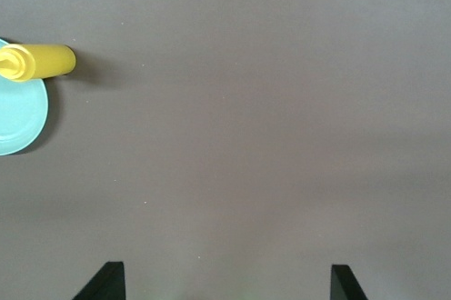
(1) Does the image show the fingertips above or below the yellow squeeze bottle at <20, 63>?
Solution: The fingertips appear below the yellow squeeze bottle at <20, 63> in the image.
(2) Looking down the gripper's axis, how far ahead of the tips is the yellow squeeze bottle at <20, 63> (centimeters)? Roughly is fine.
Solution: About 29 cm along the axis.
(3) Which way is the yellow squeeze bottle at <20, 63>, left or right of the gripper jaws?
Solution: Left, judging by the image.
